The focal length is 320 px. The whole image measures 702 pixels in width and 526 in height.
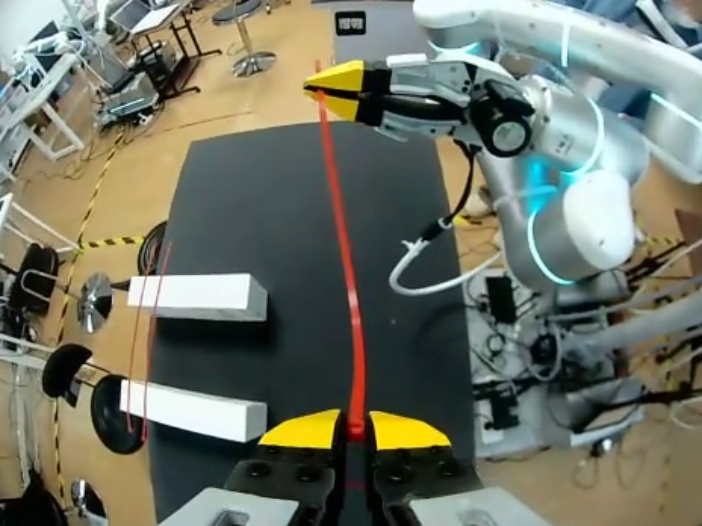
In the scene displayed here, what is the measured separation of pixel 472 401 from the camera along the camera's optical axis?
54.3 centimetres

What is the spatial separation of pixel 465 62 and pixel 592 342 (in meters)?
1.192

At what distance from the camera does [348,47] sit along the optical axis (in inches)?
57.68

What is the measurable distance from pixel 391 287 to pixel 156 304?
464 mm

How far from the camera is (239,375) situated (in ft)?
1.904

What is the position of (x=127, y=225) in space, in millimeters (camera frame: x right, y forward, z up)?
(-1421, 1675, 250)

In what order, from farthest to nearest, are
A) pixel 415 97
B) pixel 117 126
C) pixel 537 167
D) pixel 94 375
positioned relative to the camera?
pixel 117 126 > pixel 94 375 > pixel 537 167 > pixel 415 97

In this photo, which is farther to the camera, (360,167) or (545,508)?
(545,508)

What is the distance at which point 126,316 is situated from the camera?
4.804ft

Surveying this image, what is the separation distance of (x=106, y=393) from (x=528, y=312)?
1789 millimetres

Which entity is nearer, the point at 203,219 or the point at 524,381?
the point at 203,219

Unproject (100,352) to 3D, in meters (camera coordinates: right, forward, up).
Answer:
(-1.456, 1.382, -0.500)

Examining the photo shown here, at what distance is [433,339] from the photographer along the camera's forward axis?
59.2 centimetres

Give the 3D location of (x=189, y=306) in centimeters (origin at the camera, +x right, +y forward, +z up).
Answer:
(-29.1, 52.4, -7.5)

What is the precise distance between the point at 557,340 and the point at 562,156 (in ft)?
3.654

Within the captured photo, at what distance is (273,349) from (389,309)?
0.795ft

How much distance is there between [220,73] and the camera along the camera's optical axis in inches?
87.17

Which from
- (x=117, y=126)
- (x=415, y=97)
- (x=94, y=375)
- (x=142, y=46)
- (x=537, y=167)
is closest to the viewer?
(x=415, y=97)

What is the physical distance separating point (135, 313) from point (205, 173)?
46.40 inches

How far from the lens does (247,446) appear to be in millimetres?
524

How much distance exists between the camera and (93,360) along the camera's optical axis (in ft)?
4.476

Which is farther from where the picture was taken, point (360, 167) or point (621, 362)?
point (621, 362)

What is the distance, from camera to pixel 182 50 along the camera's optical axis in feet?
7.356
